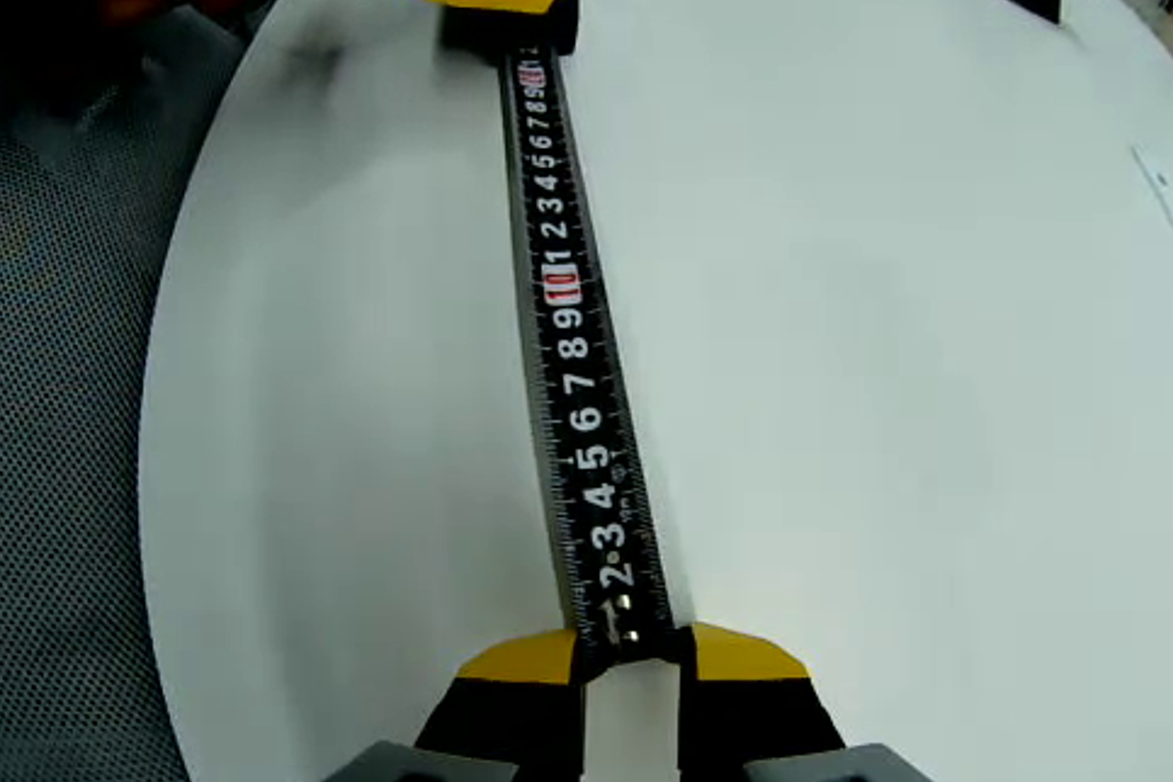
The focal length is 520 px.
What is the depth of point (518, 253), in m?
0.150
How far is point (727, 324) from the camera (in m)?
0.152
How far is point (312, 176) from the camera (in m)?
0.175
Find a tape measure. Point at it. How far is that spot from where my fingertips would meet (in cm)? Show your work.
Where the fingertips would meet: at (648, 607), depth ≈ 12.5 cm
Tape measure: at (591, 469), depth ≈ 11.7 cm
Ahead = object depth − fingertip depth = 11.7 − 12.5 = -0.8 cm
Right of the fingertips ≈ -1.4 cm
Down from the fingertips ≈ -3.9 cm
Total distance = √(ahead² + right² + down²) = √((-0.8)² + (-1.4)² + (-3.9)²) = 4.2 cm
